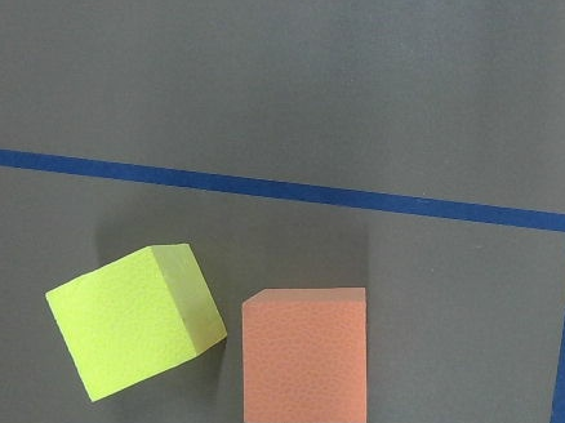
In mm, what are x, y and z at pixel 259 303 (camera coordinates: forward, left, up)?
(291, 11, -45)

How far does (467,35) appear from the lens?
1.103 feet

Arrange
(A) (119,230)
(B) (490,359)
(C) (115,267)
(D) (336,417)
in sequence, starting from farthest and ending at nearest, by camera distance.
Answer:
1. (A) (119,230)
2. (B) (490,359)
3. (C) (115,267)
4. (D) (336,417)

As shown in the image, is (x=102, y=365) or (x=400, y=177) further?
(x=400, y=177)

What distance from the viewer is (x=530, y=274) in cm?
32.8

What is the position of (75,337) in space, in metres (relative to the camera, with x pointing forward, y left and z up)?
(0.306, 0.104, -0.064)

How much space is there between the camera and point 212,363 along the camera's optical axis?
1.174 feet

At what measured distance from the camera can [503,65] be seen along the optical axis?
33.3 centimetres

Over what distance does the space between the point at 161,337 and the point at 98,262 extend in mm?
93

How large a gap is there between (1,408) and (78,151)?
6.56 inches

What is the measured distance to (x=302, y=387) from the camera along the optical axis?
28.6 centimetres

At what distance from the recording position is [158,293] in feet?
0.983

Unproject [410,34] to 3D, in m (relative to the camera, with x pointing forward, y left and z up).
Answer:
(0.341, -0.074, 0.101)

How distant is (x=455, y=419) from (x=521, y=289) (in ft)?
0.279

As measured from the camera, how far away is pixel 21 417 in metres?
0.376

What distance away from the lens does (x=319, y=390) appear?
284 millimetres

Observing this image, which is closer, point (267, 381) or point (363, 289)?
point (267, 381)

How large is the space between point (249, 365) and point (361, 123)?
0.151 meters

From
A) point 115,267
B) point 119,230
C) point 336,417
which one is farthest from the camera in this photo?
point 119,230

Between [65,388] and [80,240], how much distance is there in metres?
0.092

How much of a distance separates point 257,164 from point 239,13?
0.089m

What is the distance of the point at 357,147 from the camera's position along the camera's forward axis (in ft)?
1.133

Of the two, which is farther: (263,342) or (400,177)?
(400,177)
